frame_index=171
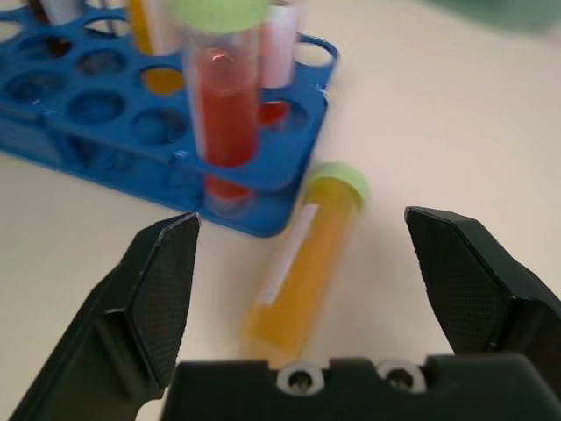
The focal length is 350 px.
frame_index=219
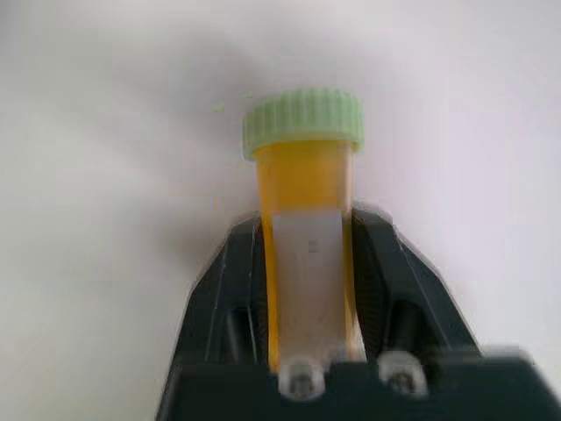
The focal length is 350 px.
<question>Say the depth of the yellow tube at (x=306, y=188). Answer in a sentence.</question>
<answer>From where the picture was taken, the yellow tube at (x=306, y=188) is about 8.3 cm away.</answer>
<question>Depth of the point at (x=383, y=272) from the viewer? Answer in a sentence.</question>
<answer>Relative to the camera, the point at (x=383, y=272) sits at a depth of 6.8 cm.</answer>
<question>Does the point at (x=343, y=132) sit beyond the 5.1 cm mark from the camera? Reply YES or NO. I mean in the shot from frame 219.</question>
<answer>YES</answer>
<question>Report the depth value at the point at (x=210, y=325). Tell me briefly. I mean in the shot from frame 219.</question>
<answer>The depth of the point at (x=210, y=325) is 6.1 cm.</answer>
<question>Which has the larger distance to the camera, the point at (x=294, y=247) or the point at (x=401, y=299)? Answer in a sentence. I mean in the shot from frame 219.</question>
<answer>Of the point at (x=294, y=247) and the point at (x=401, y=299), the more remote from the camera is the point at (x=294, y=247).</answer>
